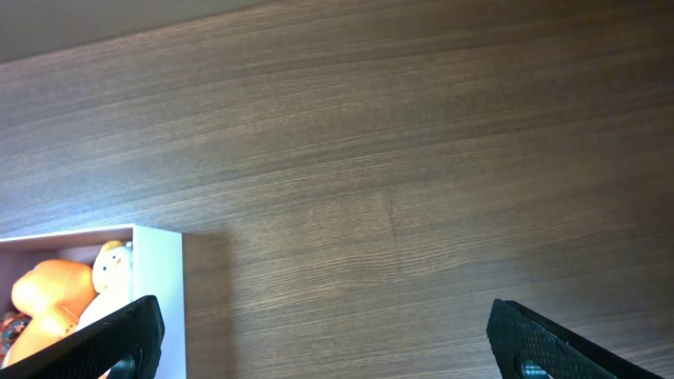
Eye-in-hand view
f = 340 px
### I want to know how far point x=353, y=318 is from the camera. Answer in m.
The picture puts point x=353, y=318 at a depth of 0.366 m.

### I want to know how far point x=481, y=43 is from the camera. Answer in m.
The range from the camera to point x=481, y=43 is 0.438 m.

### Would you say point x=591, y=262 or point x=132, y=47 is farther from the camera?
From the camera's viewpoint, the farther of point x=591, y=262 and point x=132, y=47 is point x=132, y=47.

